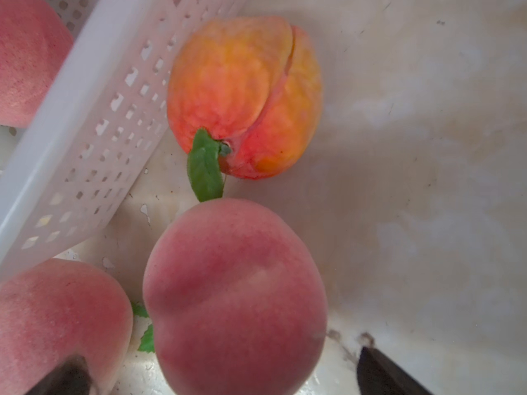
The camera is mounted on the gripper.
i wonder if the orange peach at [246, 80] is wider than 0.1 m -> nope
